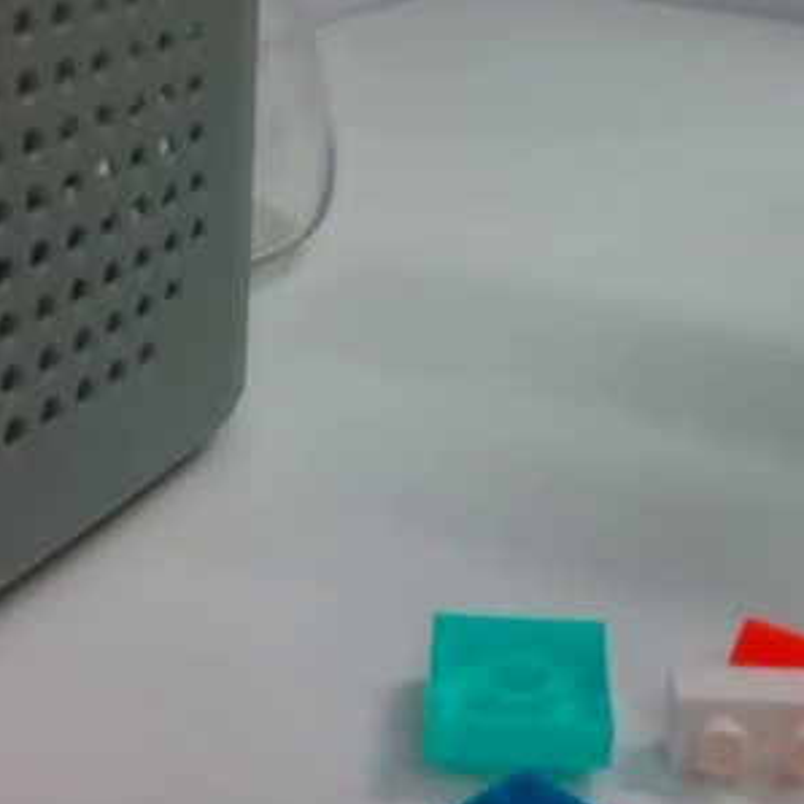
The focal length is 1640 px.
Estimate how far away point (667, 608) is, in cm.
33.0
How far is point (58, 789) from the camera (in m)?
0.270
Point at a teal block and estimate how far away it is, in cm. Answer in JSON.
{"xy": [516, 692], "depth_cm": 28.4}
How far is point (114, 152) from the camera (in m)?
0.309
